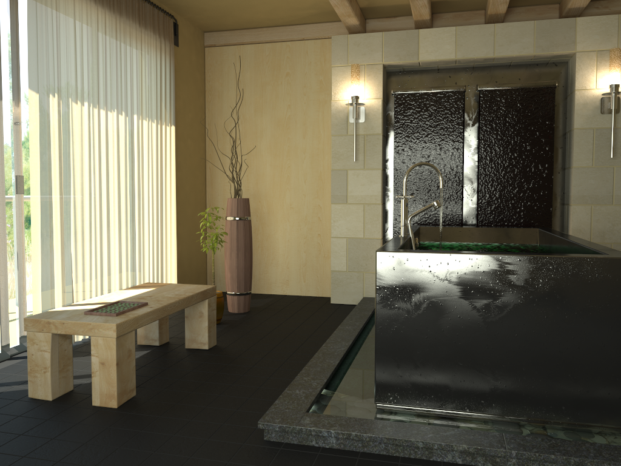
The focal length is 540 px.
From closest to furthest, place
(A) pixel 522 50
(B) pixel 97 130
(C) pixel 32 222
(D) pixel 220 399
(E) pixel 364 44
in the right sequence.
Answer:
(D) pixel 220 399 → (C) pixel 32 222 → (B) pixel 97 130 → (A) pixel 522 50 → (E) pixel 364 44

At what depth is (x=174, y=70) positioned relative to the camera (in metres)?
4.82

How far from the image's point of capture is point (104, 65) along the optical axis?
12.6 feet

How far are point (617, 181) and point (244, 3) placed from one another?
11.3 feet

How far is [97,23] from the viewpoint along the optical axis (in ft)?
12.4

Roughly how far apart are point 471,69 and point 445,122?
0.62 m

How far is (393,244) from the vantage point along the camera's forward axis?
2.72 m

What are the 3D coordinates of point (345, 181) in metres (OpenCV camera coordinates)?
(0.32, -0.40, 4.86)

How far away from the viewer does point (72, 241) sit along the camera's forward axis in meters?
3.57

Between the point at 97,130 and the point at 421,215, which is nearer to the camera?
the point at 97,130

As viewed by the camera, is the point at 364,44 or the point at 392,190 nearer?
the point at 364,44

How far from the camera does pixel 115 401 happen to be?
2523mm

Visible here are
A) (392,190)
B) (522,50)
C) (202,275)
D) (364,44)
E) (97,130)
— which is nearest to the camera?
(97,130)

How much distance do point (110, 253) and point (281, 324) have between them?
1.38m

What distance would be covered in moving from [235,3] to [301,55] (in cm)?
84

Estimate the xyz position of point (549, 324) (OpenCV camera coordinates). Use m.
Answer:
(1.00, 0.42, 2.26)

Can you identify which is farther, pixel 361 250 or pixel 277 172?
pixel 277 172

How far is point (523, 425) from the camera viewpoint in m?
2.31

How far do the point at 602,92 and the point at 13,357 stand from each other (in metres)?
4.68

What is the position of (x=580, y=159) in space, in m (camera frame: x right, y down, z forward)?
(2.20, -0.53, 4.37)

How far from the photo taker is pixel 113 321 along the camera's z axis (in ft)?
8.36

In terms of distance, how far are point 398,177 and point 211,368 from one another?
8.10 feet

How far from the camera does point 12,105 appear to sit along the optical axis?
3336 millimetres
